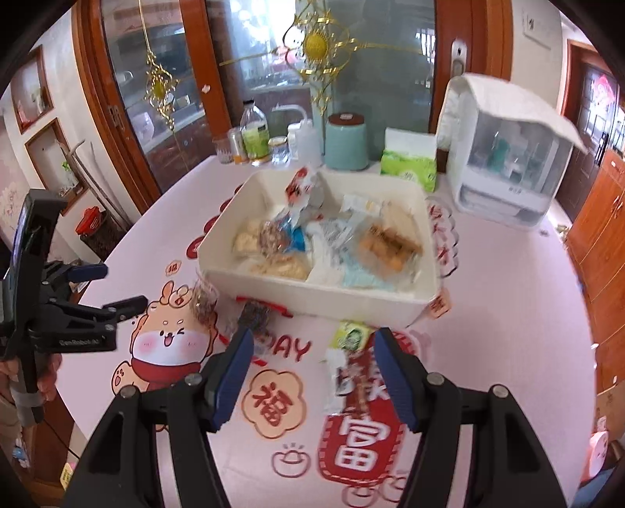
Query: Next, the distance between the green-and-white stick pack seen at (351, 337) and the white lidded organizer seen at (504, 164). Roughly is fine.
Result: 43 centimetres
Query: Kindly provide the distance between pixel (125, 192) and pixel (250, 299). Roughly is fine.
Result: 141 centimetres
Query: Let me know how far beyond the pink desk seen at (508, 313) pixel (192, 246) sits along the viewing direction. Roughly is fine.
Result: 15 centimetres
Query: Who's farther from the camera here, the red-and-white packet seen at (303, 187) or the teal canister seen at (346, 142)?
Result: the teal canister
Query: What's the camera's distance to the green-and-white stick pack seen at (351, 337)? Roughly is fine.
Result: 28 centimetres
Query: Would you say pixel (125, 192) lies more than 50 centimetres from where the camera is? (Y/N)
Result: Y
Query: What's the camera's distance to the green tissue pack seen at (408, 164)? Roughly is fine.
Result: 46 centimetres
